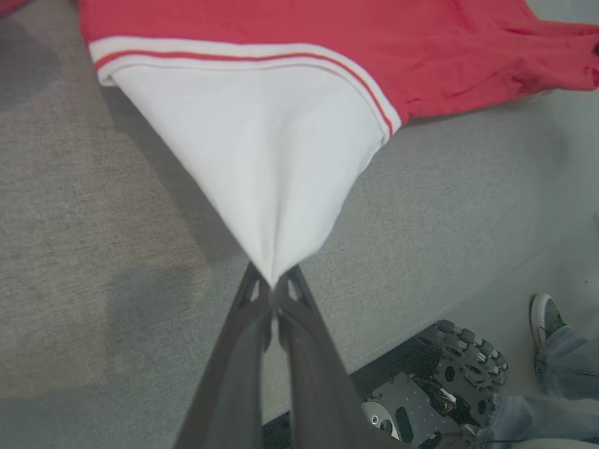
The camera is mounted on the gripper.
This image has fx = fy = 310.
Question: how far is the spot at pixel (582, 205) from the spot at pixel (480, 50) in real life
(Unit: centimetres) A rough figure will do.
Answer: 28 cm

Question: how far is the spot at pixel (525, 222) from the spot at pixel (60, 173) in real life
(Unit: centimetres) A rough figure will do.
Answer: 38 cm

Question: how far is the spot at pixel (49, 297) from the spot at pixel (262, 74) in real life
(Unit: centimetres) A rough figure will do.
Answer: 14 cm

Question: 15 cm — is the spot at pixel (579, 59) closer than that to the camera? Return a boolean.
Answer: false

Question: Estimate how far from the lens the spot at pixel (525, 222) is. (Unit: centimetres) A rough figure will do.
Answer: 31 cm

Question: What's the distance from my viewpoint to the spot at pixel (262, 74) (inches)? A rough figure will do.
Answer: 6 in

